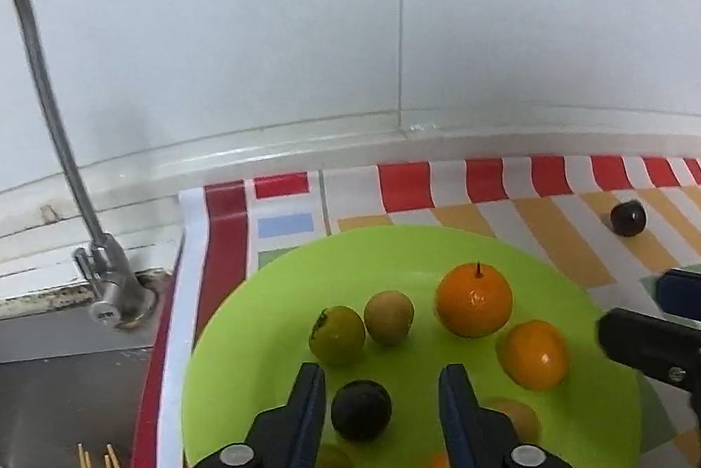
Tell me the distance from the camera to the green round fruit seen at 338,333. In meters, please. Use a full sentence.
Along the camera's viewing axis, the green round fruit seen at 338,333 is 0.201 m out.

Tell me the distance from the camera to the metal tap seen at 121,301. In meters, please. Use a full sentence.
Along the camera's viewing axis, the metal tap seen at 121,301 is 0.235 m out.

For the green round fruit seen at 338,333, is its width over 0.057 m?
No

